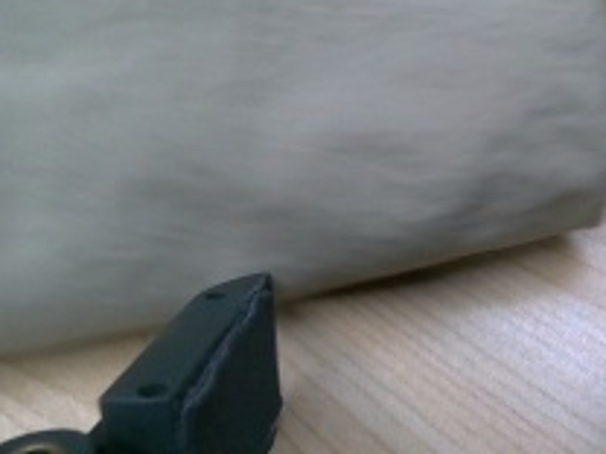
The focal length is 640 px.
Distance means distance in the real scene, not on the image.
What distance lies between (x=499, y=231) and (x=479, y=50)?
0.083 feet

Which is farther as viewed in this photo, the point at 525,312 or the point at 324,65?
the point at 525,312

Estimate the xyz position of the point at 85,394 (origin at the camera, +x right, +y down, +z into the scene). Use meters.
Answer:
(-0.036, 0.028, 0.113)

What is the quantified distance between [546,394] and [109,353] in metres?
0.073

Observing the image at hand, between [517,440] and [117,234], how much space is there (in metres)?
0.068

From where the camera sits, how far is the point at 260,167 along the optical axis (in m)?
0.084

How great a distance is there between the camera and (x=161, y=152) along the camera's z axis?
3.34 inches

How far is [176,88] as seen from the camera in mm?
87

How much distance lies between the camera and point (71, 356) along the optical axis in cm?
11.6

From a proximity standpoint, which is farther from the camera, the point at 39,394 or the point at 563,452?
the point at 39,394

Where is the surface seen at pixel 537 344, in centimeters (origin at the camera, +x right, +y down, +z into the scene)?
(4.1, 2.1, 10.6)

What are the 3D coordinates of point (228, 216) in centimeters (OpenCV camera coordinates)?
(-0.9, -0.1, 8.5)

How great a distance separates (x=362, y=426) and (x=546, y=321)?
3.8 centimetres

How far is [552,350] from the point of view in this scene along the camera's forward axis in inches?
4.14

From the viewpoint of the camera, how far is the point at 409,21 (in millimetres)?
88

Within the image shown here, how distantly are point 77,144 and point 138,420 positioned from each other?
3.9 centimetres

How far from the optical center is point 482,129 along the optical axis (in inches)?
3.19

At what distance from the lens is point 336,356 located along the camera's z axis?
0.368ft

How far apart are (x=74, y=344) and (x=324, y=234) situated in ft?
0.174

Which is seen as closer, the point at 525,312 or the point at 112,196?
the point at 112,196

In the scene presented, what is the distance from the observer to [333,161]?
0.271 ft
